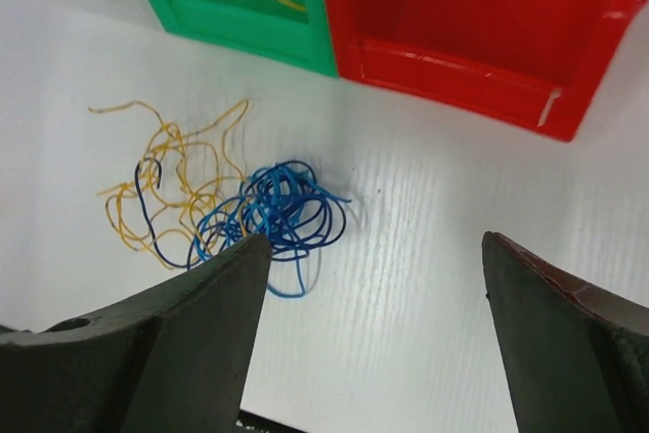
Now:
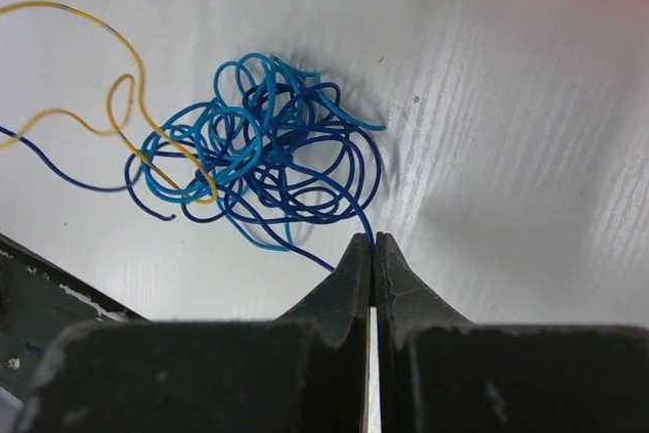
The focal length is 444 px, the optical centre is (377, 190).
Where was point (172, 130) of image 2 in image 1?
[210, 232]
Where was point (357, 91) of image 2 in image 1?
[345, 189]
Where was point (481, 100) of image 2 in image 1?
[419, 186]
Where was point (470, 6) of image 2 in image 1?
[403, 132]
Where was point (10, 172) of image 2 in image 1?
[64, 285]
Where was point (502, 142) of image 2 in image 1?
[435, 210]
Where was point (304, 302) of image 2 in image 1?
on the gripper
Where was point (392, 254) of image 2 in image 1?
on the gripper
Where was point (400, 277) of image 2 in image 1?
on the gripper
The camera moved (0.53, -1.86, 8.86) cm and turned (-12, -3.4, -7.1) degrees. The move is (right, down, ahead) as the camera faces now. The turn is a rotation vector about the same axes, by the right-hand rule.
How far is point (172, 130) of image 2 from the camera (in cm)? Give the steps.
Match in image 1: (210, 232)
Lens distortion: small
With the camera's turn undone = (210, 232) rotated by (12, 3.4, 7.1) degrees = (240, 120)
Parallax in x = 240 − 172 = 68 px
Pixels from centre = 240 − 377 = -137 px
Depth = (focal length × move right − pixels from centre × move ahead) ÷ parallax = (444 × 0.53 − (-137) × 8.86) ÷ 68 = (235.32 − (-1213.82)) ÷ 68 = 1449.14 ÷ 68 = 21.3 cm
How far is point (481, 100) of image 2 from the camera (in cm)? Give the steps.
Match in image 1: (419, 186)
Lens distortion: small
With the camera's turn undone = (419, 186) rotated by (12, 3.4, 7.1) degrees = (453, 98)
Parallax in x = 453 − 481 = -28 px
Pixels from centre = 453 − 377 = 76 px
Depth = (focal length × move right − pixels from centre × move ahead) ÷ parallax = (444 × 0.53 − 76 × 8.86) ÷ (-28) = (235.32 − 673.36) ÷ (-28) = -438.04 ÷ (-28) = 15.6 cm
